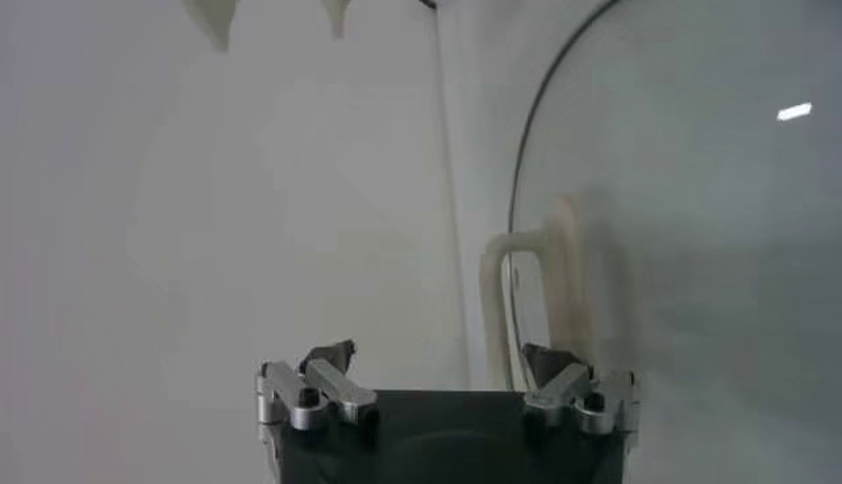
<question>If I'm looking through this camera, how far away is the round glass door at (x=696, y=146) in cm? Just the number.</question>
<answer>16.1</answer>
